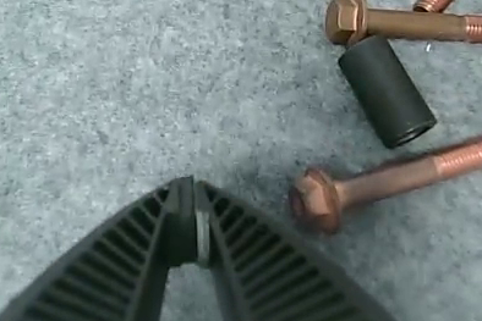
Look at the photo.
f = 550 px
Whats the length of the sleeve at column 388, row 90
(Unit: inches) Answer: Roughly 1.4in
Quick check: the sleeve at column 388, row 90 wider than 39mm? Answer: No
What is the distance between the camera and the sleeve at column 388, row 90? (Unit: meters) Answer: Roughly 0.176m
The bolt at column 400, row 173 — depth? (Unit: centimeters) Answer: Roughly 17.0cm
